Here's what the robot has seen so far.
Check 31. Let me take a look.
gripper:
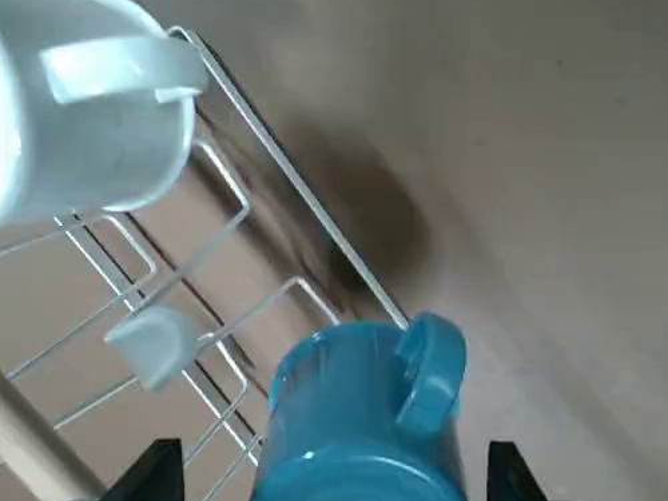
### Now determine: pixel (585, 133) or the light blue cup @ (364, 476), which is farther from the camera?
Looks like pixel (585, 133).

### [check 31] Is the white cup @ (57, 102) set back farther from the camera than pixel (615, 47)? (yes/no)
no

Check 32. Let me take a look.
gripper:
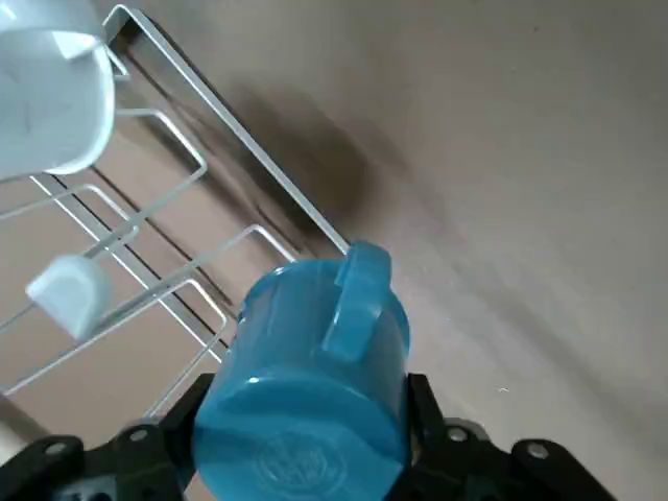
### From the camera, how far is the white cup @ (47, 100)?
12.6 centimetres, roughly.

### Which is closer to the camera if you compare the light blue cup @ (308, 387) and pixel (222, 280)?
The light blue cup @ (308, 387).

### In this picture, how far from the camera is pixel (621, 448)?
Roughly 28.7 centimetres from the viewpoint.

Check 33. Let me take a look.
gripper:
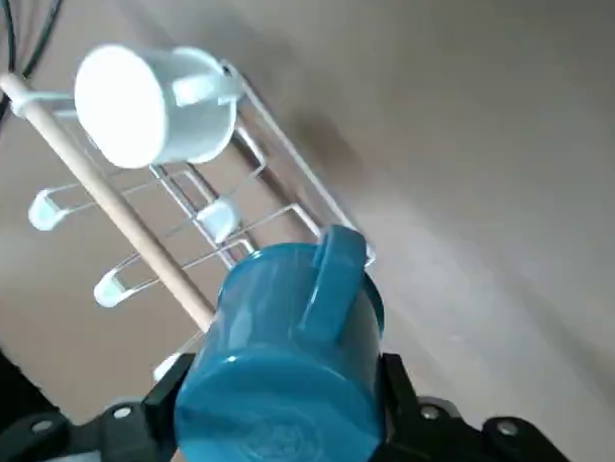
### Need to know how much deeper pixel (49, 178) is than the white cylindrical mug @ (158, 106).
I'd say 23.6 centimetres.

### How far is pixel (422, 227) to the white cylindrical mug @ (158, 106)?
Straight line: 24.6 centimetres.

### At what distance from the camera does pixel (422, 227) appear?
I'd estimate 36.0 centimetres.

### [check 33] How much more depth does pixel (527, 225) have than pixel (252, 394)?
22.9 centimetres more distance.

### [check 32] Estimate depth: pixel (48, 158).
About 14.2 centimetres.

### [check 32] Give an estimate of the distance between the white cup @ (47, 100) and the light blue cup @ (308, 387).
I get 12.0 centimetres.

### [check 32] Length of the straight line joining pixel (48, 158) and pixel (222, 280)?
That's roughly 15.3 centimetres.

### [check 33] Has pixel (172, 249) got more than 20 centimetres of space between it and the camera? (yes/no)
yes

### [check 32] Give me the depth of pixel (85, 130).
That's 14.6 centimetres.

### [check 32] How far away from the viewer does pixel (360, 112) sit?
The camera is 23.2 centimetres from pixel (360, 112).

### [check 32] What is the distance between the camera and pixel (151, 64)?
Estimated at 23.9 centimetres.

